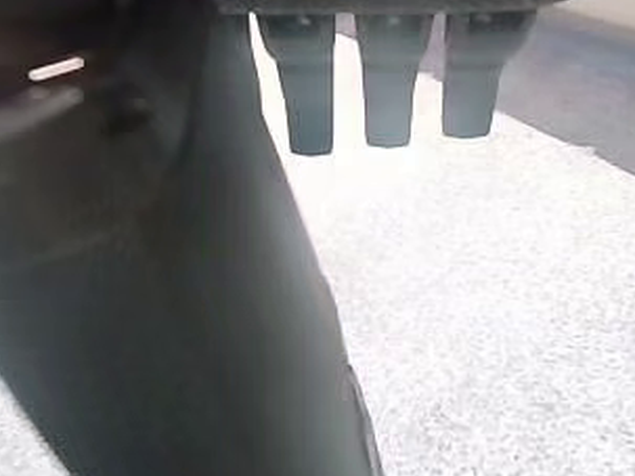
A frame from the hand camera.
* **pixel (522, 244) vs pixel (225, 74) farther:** Pixel (522, 244)
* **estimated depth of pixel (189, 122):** 2.5 inches
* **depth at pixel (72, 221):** 2.4 inches
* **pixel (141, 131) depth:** 2.4 inches
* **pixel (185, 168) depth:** 2.6 inches
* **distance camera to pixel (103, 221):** 2.5 inches
